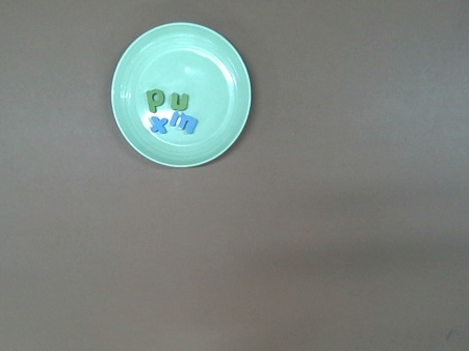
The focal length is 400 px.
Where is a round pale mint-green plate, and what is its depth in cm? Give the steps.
Pixel: (182, 59)
Opposite edges: (181, 23), (181, 166)
Apparent size = 166 - 23 = 143 px
True size: about 19.9 cm
Distance from the camera = focal length * true size / apparent size = 400 * 19.9 / 143 = 55.7 cm
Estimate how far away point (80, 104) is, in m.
0.605
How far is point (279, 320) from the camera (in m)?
0.650
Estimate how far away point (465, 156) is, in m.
0.593
